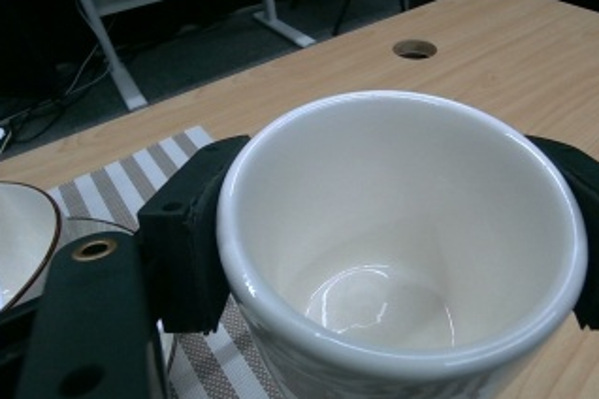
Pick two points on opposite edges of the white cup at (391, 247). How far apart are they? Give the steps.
True span ≈ 6.7 cm
Endpoints: (219, 247), (586, 247)
Span in pixels = 586 − 219 = 367 px
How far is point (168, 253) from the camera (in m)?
0.07
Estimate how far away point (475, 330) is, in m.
0.10
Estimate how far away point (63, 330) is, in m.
0.05
